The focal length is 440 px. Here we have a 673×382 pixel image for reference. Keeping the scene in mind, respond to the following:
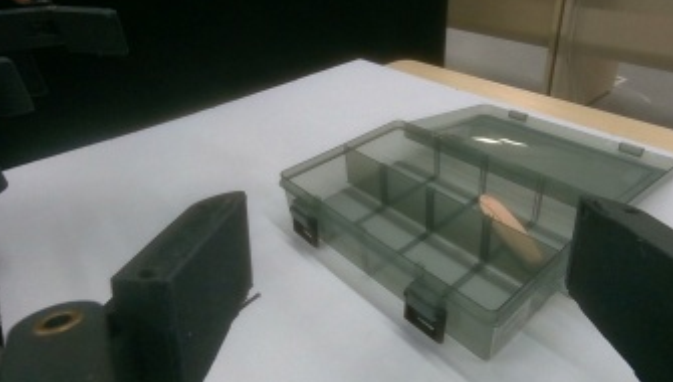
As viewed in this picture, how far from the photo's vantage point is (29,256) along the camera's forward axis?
355 millimetres

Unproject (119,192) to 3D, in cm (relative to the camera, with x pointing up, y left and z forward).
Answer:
(-0.1, 20.1, 42.2)

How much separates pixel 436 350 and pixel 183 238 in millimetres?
204

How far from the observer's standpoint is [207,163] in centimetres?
45.3

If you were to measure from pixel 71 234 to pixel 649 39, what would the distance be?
62.29 inches

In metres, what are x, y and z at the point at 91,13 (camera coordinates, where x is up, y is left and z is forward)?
(0.101, 0.139, 0.257)

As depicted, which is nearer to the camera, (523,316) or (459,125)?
(523,316)

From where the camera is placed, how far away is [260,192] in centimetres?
39.8

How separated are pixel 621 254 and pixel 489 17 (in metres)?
1.877

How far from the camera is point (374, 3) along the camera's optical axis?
3.459 ft

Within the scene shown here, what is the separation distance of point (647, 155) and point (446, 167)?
176 millimetres

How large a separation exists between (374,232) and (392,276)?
2.72 inches

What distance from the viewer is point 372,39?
42.94 inches

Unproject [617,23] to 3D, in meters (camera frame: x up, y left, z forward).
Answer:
(0.544, -0.911, 1.336)

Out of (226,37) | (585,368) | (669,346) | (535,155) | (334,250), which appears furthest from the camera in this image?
(226,37)

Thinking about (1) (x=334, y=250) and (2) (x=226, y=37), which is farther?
(2) (x=226, y=37)

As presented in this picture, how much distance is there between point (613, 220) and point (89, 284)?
0.337 meters

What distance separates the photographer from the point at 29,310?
30.4 centimetres

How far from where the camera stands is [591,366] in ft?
0.719

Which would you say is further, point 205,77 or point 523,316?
point 205,77

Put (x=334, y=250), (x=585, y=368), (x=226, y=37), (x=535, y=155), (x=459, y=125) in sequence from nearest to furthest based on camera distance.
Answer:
(x=585, y=368) → (x=334, y=250) → (x=535, y=155) → (x=459, y=125) → (x=226, y=37)

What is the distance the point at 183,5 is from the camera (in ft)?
2.602

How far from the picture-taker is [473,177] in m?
0.352
